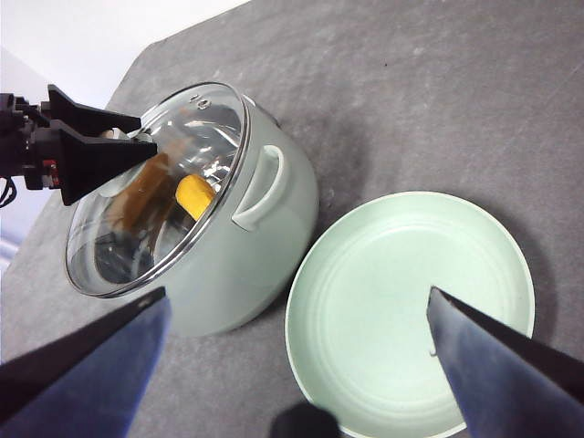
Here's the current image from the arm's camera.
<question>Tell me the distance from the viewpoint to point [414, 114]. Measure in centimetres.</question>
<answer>It's 43.6 centimetres away.</answer>
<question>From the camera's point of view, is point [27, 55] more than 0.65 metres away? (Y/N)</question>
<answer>Y</answer>
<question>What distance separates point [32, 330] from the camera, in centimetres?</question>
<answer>Its depth is about 67.4 centimetres.</answer>
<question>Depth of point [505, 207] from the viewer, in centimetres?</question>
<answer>Estimated at 33.3 centimetres.</answer>
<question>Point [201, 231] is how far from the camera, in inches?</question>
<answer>12.7 inches from the camera.</answer>
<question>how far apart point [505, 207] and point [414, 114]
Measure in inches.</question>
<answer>It's about 5.9 inches.</answer>
